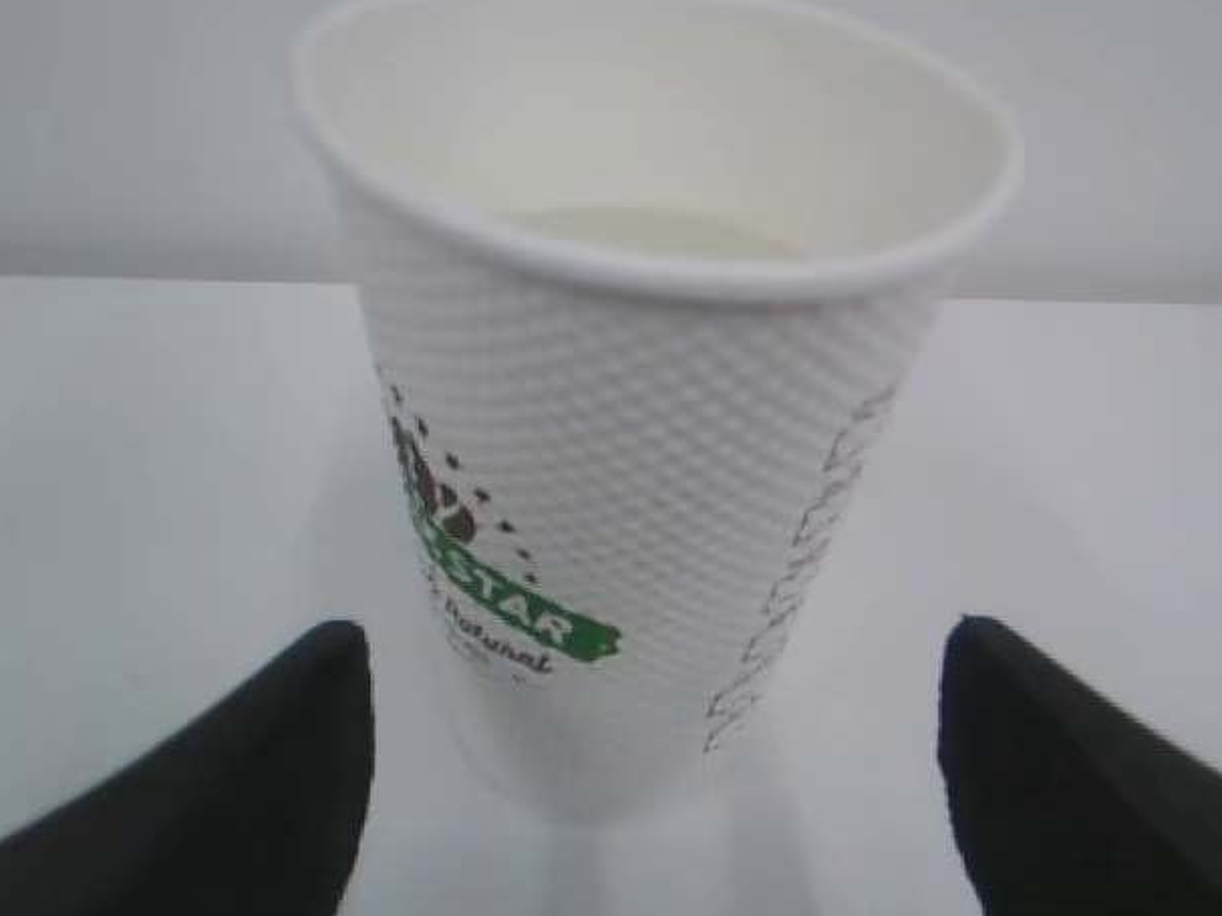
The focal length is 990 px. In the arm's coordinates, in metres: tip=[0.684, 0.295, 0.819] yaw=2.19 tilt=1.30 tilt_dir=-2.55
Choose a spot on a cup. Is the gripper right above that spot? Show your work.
Cup: pixel (639, 445)
Going straight down, the gripper lands at: (656, 693)
Offset right in the image ≈ -0.006 m
Offset up in the image ≈ 0.002 m
Image right, in the arm's axes = (cos(yaw), sin(yaw)) = (cos(2.19), sin(2.19)) = (-0.580, 0.814)
Image up, in the arm's axes = (-sin(yaw), cos(yaw)) = (-0.814, -0.580)
Move = offset right * image right + offset up * image up = -0.006 * (-0.580, 0.814) + 0.002 * (-0.814, -0.580) = (0.002, -0.006) m
Goal = tip + move = (0.684, 0.295) + (0.002, -0.006) = (0.686, 0.289) m
Distance to move = sqrt(0.002^2 + (-0.006)^2) = 0.006 m
Lined up (within 0.02 m)? 0.006 < 0.02, so yes
